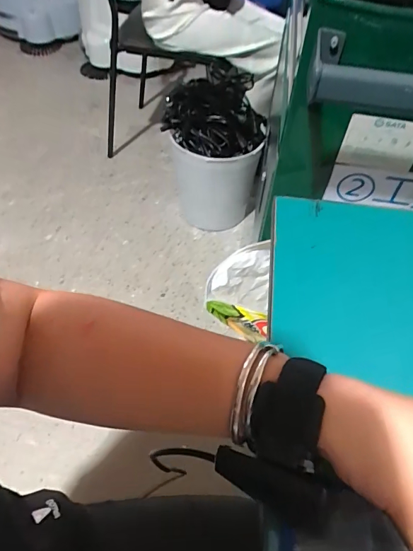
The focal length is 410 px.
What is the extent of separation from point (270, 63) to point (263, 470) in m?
1.234

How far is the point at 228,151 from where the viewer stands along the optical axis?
1174 millimetres

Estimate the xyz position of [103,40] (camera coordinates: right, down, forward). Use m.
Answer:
(-0.437, -0.998, 1.736)

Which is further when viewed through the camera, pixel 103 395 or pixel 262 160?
pixel 262 160

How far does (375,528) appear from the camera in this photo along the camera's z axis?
0.777 ft

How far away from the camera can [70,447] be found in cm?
96.0

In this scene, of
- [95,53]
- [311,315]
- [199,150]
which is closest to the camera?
[311,315]

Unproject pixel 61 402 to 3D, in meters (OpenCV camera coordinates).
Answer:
(-0.104, 0.091, 0.289)

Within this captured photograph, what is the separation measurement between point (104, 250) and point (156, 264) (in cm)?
18.7

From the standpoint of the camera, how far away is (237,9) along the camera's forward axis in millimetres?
1354

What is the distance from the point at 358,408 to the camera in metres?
0.212

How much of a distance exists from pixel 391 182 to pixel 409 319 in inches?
7.88

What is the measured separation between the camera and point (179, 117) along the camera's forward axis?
1136mm

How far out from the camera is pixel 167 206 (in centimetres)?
138.7

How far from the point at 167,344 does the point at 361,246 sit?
1.009ft

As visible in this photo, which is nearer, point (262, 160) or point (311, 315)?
point (311, 315)

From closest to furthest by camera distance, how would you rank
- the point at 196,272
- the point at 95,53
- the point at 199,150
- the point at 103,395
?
the point at 103,395 → the point at 199,150 → the point at 196,272 → the point at 95,53

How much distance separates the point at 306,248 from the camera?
0.477 metres

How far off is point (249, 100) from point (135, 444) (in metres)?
0.999

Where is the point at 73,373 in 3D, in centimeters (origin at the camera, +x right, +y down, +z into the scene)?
(-9.2, 6.8, 28.1)

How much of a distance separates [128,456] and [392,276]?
0.744 m

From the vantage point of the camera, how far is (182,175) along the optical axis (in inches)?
48.55

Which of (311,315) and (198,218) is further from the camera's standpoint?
(198,218)
